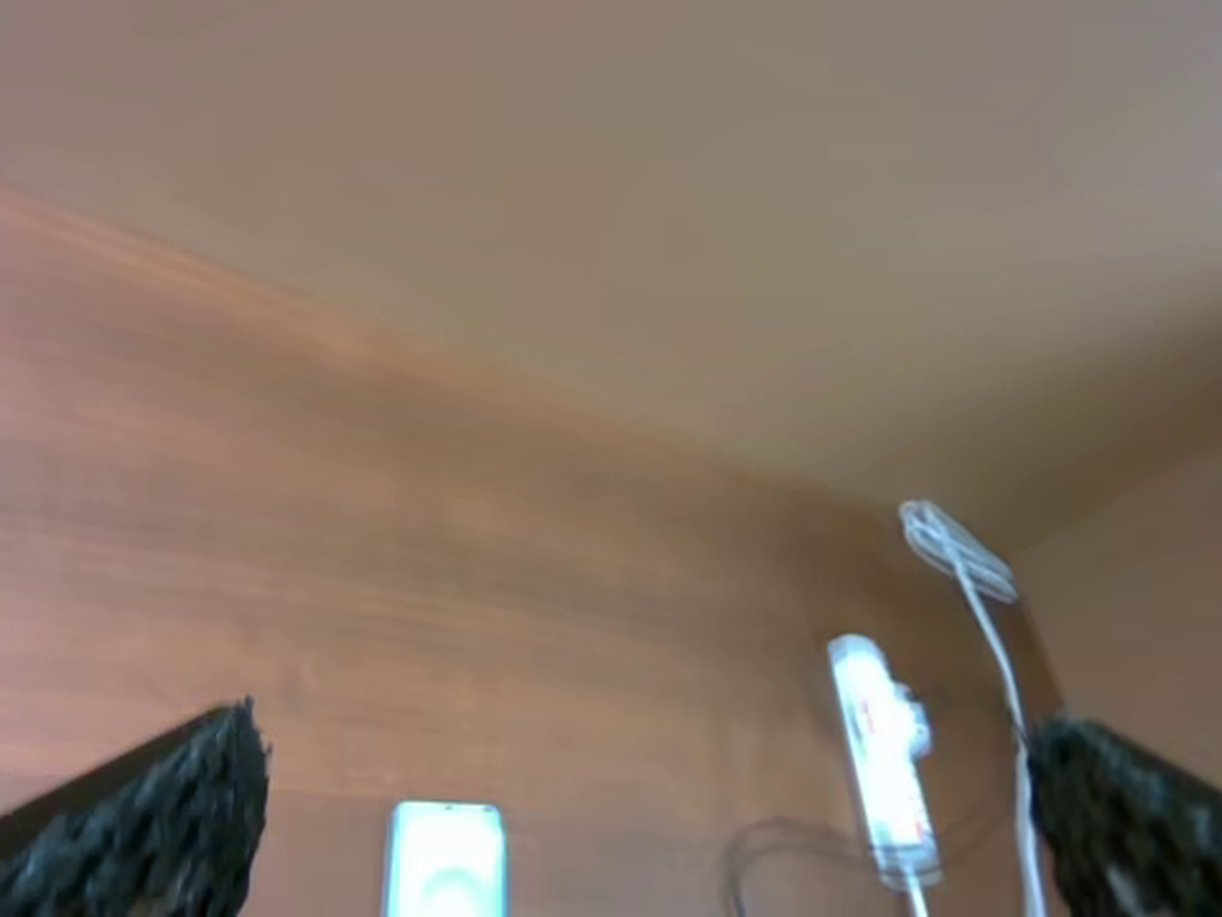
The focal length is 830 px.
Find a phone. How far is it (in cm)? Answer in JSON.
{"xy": [446, 836], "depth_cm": 49.9}
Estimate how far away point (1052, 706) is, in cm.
100.1
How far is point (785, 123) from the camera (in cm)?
59.0
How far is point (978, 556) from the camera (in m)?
1.076
